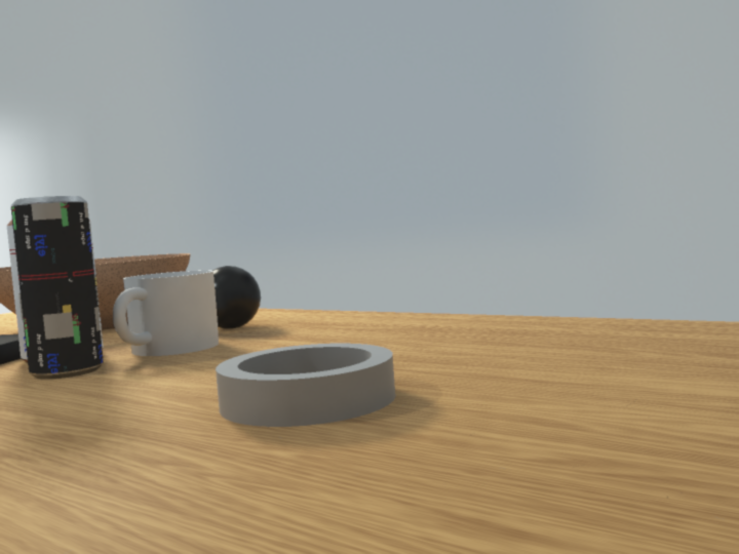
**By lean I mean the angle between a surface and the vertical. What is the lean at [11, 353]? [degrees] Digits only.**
0

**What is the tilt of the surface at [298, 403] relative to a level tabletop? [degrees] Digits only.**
90

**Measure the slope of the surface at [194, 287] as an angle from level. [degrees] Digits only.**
90

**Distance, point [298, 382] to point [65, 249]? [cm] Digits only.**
25.9

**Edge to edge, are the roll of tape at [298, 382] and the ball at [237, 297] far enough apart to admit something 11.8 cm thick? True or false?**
True

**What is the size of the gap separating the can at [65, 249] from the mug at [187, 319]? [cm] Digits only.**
1.0

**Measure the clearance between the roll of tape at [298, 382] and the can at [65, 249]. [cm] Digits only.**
16.7

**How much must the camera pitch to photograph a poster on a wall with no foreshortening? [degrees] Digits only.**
4

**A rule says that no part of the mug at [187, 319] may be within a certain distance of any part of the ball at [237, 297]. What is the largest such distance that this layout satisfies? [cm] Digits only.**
3.2

